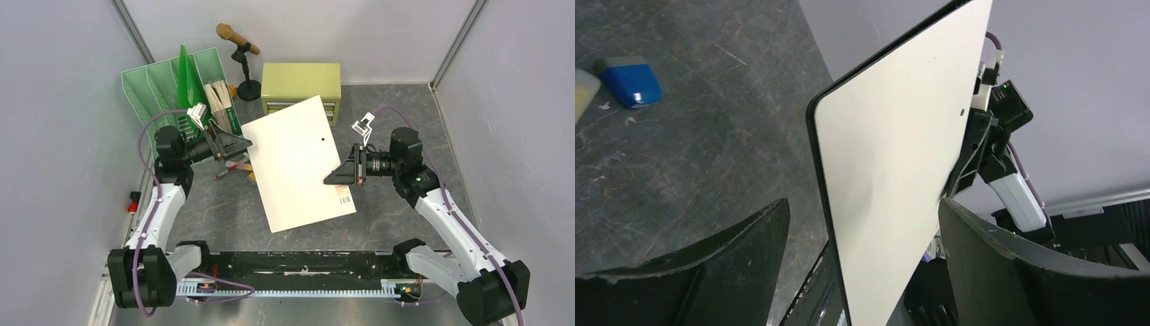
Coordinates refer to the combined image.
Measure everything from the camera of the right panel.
**Question:** Should the end effector go left or right so it's aligned with the blue eraser at column 633, row 81?
**Answer:** left

**Question:** how far away is the blue eraser at column 633, row 81 from the camera in this shot
In cm, please.
**Answer:** 31.0

